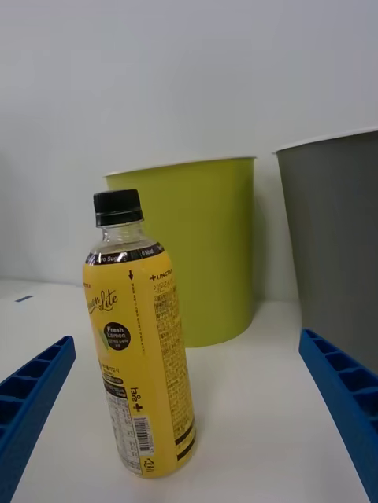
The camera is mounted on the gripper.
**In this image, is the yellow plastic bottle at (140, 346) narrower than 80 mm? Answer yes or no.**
yes

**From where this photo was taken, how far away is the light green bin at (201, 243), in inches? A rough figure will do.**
14

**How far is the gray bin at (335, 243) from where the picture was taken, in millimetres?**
276

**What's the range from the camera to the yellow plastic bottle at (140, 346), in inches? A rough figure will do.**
8

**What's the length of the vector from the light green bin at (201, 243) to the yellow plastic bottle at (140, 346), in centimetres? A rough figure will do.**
18

